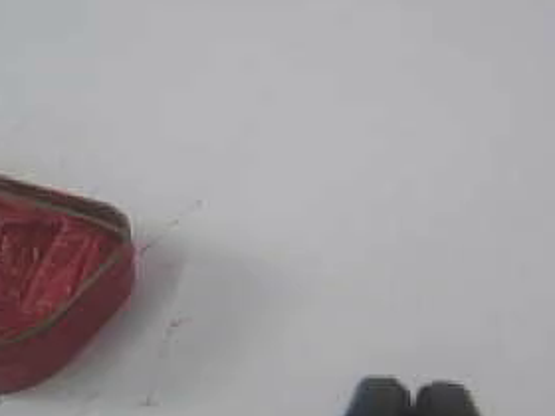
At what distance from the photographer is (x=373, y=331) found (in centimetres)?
35.5

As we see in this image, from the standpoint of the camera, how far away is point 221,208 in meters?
0.422

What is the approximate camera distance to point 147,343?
363mm

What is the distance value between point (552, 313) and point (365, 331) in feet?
0.226

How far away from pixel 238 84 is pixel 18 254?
0.160 metres

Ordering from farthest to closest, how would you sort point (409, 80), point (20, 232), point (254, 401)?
point (409, 80) > point (20, 232) > point (254, 401)

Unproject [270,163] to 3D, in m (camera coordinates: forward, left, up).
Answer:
(0.446, 0.003, 0.020)

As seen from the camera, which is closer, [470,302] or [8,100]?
[470,302]

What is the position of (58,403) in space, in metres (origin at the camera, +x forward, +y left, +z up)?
(0.346, 0.072, -0.066)

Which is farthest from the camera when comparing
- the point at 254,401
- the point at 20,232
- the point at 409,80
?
the point at 409,80

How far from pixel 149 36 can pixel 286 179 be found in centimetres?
16.3

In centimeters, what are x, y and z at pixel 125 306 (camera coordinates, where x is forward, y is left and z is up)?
(38.0, 5.6, -3.7)

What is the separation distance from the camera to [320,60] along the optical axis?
51.9 cm

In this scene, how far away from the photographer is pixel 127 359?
358mm

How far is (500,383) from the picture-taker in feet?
1.075

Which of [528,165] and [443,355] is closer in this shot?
[443,355]

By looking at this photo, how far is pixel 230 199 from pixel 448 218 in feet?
0.311

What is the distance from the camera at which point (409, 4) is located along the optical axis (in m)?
0.561

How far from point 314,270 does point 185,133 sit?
0.395 feet

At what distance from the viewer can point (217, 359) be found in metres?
0.353

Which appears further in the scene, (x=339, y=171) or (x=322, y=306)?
(x=339, y=171)

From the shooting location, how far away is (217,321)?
0.368 m

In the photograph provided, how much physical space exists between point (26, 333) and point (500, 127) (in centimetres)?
23.1
